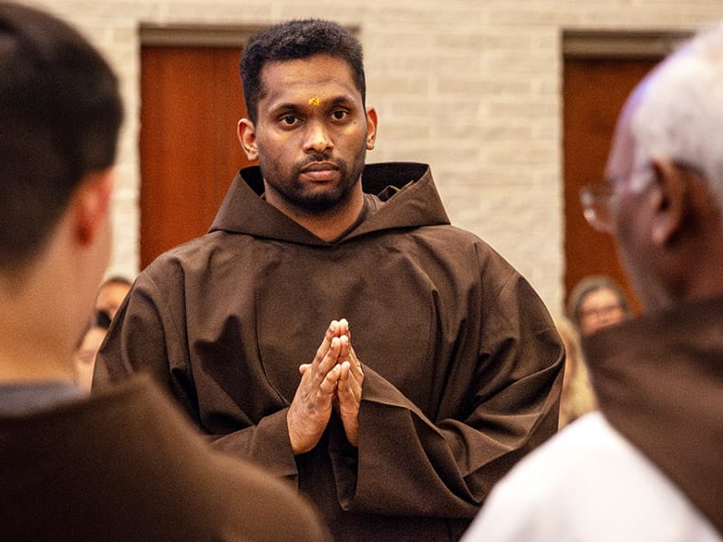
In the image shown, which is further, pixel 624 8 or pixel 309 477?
pixel 624 8

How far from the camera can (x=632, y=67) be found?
10.5 metres

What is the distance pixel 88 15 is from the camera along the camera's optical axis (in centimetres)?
961

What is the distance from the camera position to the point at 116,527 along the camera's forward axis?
6.88 feet

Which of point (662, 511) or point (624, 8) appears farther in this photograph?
point (624, 8)

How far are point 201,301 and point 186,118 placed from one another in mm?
4986

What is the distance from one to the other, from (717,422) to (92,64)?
68 cm

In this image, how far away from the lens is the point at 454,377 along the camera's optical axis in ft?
16.5

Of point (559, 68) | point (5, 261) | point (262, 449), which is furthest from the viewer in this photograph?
point (559, 68)

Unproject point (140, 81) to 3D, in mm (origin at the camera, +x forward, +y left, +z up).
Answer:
(9865, 944, 808)

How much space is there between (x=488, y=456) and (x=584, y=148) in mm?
5736

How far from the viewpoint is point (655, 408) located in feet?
7.36

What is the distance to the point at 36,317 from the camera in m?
2.13

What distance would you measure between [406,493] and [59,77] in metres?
2.72

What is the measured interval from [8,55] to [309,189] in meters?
2.99

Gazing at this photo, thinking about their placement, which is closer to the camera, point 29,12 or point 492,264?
point 29,12

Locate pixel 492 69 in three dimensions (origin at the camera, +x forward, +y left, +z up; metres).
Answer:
(9.94, -0.56, 0.86)

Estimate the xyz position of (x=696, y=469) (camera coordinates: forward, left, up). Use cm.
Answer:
(217, -31, -19)

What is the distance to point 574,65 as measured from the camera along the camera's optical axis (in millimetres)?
10389

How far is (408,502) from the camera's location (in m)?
4.75

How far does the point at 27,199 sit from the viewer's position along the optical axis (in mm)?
2116

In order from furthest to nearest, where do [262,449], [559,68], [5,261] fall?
[559,68] > [262,449] > [5,261]

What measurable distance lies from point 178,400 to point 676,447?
2.80 m
